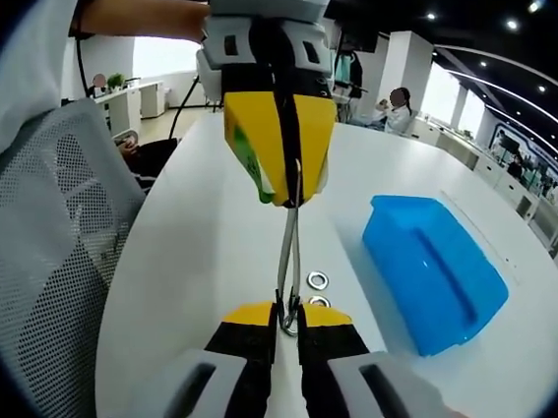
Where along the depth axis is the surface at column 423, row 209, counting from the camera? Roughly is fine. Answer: 22 cm
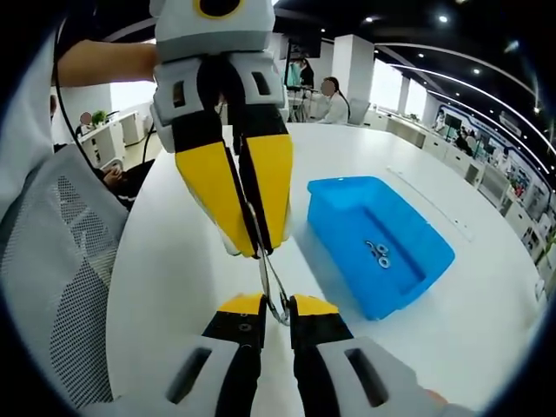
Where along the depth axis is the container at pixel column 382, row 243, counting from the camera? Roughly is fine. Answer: 21 cm
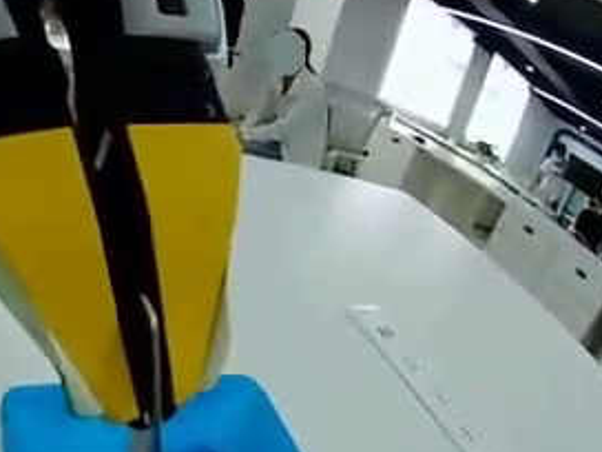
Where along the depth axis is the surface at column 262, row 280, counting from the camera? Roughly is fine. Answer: 43 cm
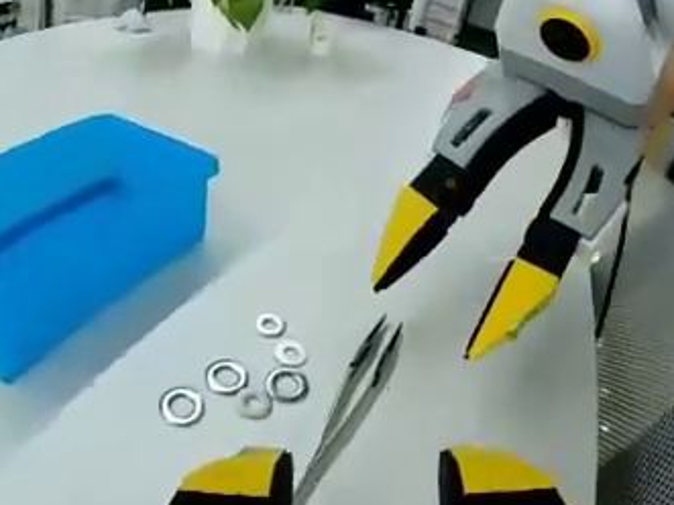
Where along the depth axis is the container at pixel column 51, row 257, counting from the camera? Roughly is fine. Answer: 15 cm
